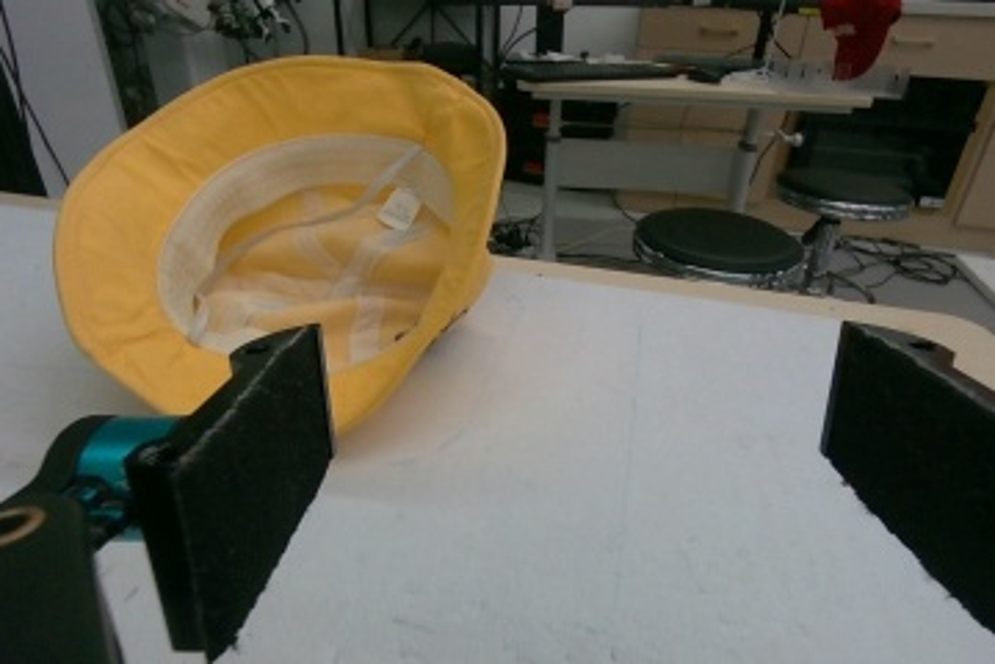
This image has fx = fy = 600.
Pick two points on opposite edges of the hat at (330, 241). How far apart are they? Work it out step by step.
True size ~ 18.4 cm
Endpoints: (61, 212), (487, 259)
Size in pixels = sqrt((487 - 61)**2 + (259 - 212)**2) = 429 px
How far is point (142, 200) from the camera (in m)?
0.288
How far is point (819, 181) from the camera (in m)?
1.501
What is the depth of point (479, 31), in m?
2.768
